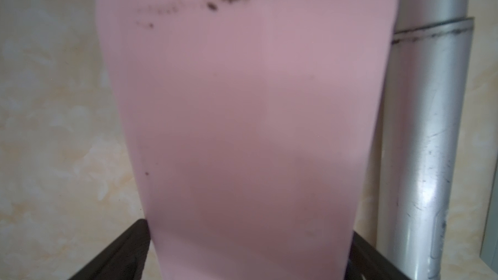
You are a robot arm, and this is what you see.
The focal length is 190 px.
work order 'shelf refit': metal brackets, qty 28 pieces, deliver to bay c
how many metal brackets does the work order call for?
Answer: 28 pieces
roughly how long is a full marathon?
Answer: a marathon is about 42 kilometres, or just over 26 miles.
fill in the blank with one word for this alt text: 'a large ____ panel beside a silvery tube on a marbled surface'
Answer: pink
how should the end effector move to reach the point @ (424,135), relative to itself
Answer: It's 9.6 centimetres right, 4.0 centimetres up and 2.1 centimetres forward.
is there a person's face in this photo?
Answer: no, there's no face in view.
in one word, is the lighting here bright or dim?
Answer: dim
